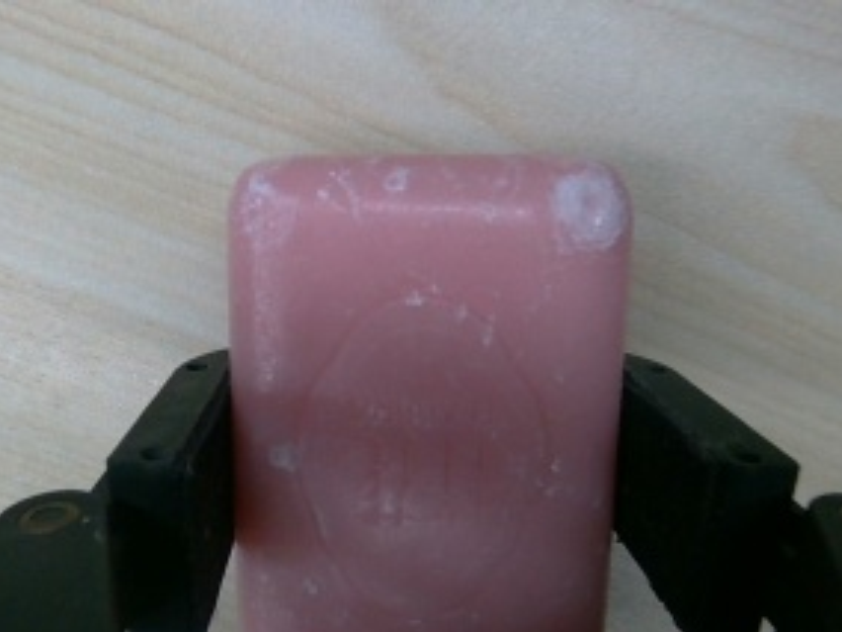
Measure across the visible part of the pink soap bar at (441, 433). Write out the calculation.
Real size ~ 4.8 cm
Opposite edges: (238, 433), (615, 433)
Size in the image = 615 - 238 = 377 px
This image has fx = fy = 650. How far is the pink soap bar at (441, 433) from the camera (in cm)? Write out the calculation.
Depth = focal length * real size / size in the image = 650 * 4.8 / 377 = 8.3 cm
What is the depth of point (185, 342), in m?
0.119
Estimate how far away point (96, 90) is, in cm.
11.3
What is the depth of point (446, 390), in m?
0.080
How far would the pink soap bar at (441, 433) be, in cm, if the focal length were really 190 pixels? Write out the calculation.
Depth = focal length * real size / size in the image = 190 * 4.8 / 377 = 2.4 cm
